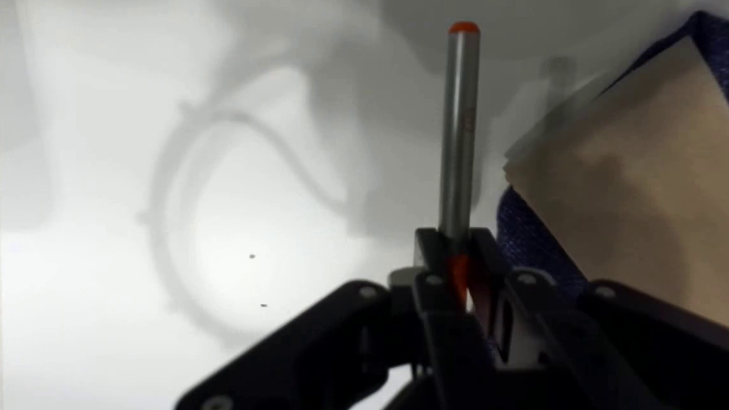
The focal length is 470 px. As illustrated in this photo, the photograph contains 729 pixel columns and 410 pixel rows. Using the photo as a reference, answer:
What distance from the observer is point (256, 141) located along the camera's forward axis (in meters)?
0.24

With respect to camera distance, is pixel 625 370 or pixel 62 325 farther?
pixel 62 325

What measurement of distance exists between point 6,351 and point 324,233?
200 mm

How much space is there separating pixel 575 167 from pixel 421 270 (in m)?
0.14

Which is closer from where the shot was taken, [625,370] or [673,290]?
[625,370]

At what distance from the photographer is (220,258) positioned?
26.1cm

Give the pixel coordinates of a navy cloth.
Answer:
[532,242]

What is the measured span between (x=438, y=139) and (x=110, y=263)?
191 mm

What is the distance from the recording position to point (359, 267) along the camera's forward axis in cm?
26.7

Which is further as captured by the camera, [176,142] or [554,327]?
[176,142]

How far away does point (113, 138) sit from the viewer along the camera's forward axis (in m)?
0.24

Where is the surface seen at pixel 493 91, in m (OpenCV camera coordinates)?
(0.065, -0.057, 0.236)

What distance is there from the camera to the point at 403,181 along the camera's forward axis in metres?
0.25

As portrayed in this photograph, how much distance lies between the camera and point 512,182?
243 millimetres

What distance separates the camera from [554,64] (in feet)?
0.77

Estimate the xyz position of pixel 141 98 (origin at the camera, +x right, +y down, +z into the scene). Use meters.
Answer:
(-0.109, -0.052, 0.231)

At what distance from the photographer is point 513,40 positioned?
0.23m

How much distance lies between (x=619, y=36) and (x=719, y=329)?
173 mm
